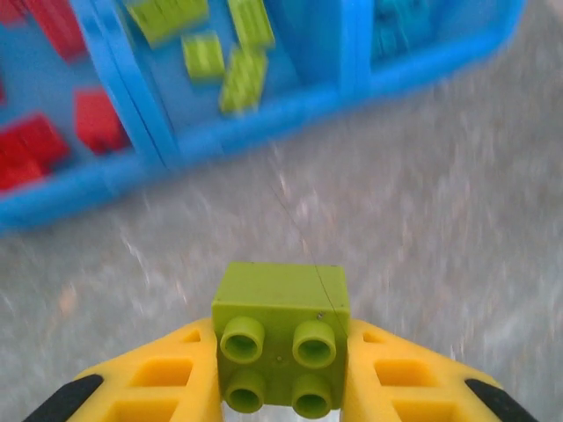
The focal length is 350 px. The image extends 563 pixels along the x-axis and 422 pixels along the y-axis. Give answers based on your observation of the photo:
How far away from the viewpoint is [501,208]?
0.32m

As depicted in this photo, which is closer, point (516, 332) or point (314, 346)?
point (314, 346)

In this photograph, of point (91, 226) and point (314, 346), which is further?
point (91, 226)

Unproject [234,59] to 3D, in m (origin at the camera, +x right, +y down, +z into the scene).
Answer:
(-0.038, -0.137, 0.310)

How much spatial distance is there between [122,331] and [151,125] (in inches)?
6.31

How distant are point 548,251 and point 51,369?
1.410 ft

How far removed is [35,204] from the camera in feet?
0.75

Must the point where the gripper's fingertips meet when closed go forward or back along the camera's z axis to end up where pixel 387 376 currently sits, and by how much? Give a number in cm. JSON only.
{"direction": "back", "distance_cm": 2.2}

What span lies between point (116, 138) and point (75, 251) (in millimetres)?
97

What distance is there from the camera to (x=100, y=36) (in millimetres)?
195

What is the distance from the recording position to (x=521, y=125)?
1.117 ft

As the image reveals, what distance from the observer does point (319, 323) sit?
0.08 metres

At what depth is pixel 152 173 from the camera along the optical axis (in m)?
0.25

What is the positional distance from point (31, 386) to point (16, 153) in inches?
6.85

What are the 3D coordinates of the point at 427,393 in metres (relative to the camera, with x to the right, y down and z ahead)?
(0.026, 0.031, 0.059)

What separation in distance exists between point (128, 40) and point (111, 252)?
16.2 centimetres

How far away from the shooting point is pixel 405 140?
32.4 cm

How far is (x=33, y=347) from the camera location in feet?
0.85

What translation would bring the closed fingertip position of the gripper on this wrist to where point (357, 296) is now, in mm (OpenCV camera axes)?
(66, 36, 196)

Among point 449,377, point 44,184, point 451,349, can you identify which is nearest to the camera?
point 449,377

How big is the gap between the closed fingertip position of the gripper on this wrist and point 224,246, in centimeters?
19.9

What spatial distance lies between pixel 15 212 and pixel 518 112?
1.453 feet

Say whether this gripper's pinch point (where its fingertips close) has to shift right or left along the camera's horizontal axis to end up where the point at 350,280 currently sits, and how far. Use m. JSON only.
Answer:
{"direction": "right", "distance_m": 0.061}

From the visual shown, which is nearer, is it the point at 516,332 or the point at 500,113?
the point at 516,332

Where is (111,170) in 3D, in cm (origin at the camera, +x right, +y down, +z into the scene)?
(-11.3, -2.8, 23.4)

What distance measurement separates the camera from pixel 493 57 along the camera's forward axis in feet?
1.16

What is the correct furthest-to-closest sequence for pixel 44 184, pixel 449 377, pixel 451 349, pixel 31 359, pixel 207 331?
pixel 451 349 > pixel 31 359 > pixel 44 184 > pixel 207 331 > pixel 449 377
